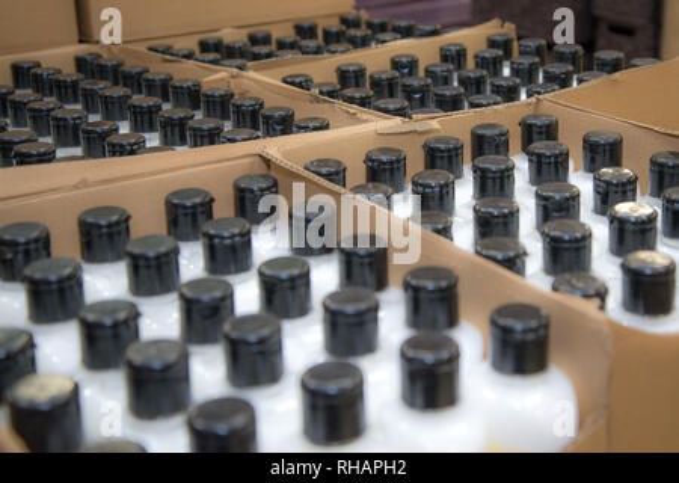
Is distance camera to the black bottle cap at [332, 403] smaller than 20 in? No
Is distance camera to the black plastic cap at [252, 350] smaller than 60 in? Yes
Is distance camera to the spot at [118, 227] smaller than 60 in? Yes
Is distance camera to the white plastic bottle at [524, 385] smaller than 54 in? Yes
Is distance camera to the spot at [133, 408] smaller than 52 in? Yes
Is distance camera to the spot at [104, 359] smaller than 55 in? Yes
